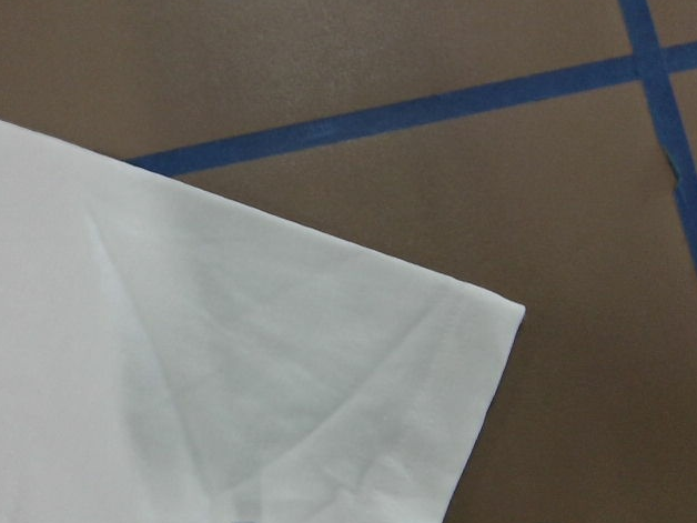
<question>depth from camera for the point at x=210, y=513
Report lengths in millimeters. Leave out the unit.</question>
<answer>170</answer>
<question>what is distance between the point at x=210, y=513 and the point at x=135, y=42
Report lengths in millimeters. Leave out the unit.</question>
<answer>172</answer>
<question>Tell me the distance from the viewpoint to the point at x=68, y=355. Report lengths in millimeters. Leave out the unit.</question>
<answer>180</answer>
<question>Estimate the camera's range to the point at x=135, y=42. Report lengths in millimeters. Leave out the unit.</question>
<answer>194</answer>
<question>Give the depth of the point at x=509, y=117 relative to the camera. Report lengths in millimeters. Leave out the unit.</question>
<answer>183</answer>
